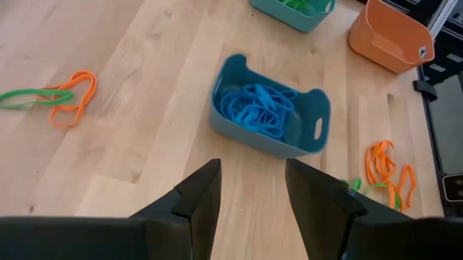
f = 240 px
Query: Lateral offset, tool tip to the teal basket at (x=304, y=20) in inches?
Result: right 4.6 inches
Query: Where along the depth axis is the teal basket at (x=304, y=20), counting from the camera in inches?
Result: 16.6 inches
Query: How big is the sideways gap from the hand to the blue basket at (x=235, y=76), and which way in inches?
Result: left 0.3 inches
